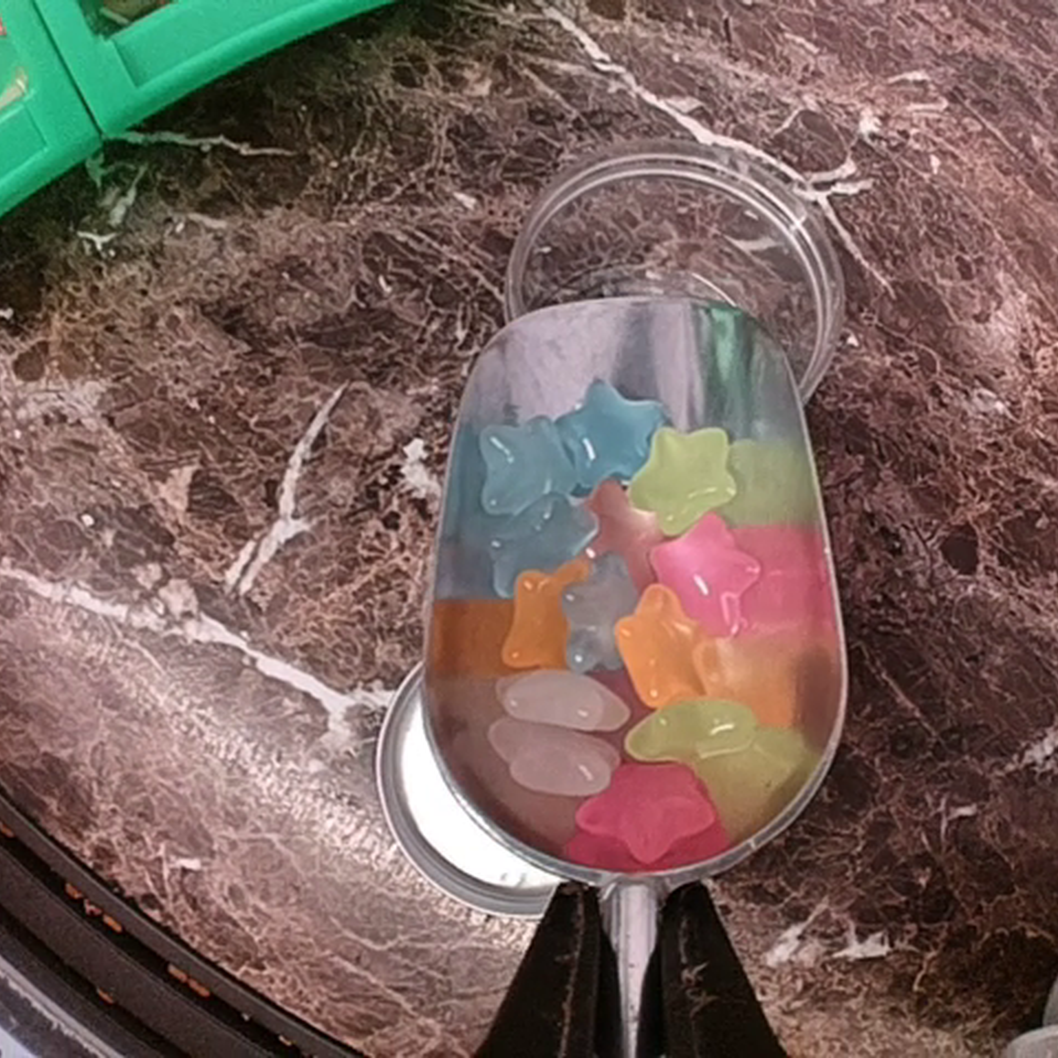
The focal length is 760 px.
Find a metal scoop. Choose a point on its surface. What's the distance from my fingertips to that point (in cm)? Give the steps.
Where the fingertips would meet: at (628, 913), depth ≈ 9.4 cm
Metal scoop: at (697, 358), depth ≈ 12.2 cm
Forward = object depth - fingertip depth = 12.2 - 9.4 = 2.8 cm
Right of the fingertips ≈ 1.2 cm
Down from the fingertips ≈ -8.0 cm
Straight-line distance = √(forward² + right² + down²) = √(2.8² + 1.2² + (-8.0)²) = 8.6 cm
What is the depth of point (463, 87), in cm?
24.2
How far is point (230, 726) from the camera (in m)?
0.201
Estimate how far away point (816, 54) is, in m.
0.263
